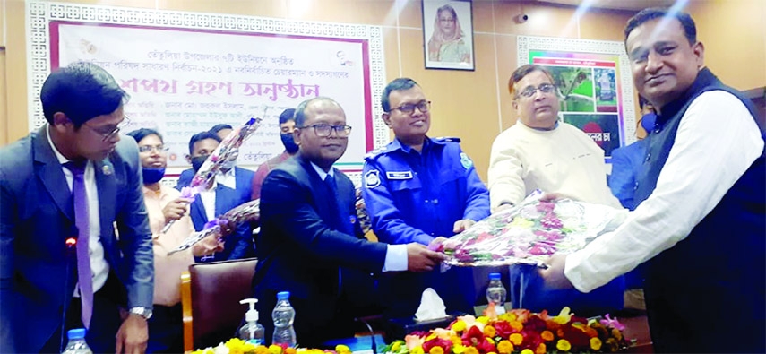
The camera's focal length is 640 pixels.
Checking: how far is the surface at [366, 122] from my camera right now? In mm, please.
2644 millimeters.
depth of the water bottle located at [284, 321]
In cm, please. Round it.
165 centimeters.
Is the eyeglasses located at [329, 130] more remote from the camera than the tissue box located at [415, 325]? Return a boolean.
True
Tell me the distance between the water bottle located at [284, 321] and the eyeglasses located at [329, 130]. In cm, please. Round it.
55 centimeters.
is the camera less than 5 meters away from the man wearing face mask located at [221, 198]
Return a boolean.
True
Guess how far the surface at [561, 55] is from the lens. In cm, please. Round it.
244 centimeters.
